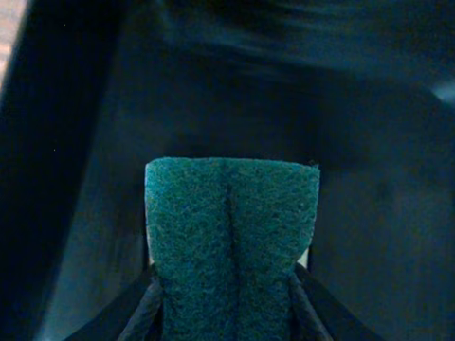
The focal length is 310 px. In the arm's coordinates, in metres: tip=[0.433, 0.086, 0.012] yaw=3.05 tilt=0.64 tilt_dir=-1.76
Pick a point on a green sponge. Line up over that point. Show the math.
Green sponge: at (228, 223)
Where the gripper would land: (223, 279)
Error right in the picture ≈ 0.000 m
Error up in the picture ≈ 0.017 m
Picture right, in the arm's axes = (cos(yaw), sin(yaw)) = (cos(3.05), sin(3.05)) = (-0.996, 0.091)
Picture up, in the arm's axes = (-sin(yaw), cos(yaw)) = (-0.091, -0.996)
Move = error right × picture right + error up × picture up = 0.000 × (-0.996, 0.091) + 0.017 × (-0.091, -0.996) = (-0.002, -0.017) m
Target = tip + move = (0.433, 0.086) + (-0.002, -0.017) = (0.431, 0.069) m
Distance to move = √((-0.002)² + (-0.017)²) = 0.017 m
Already lined up (within 0.02 m)? 0.017 < 0.02, so yes
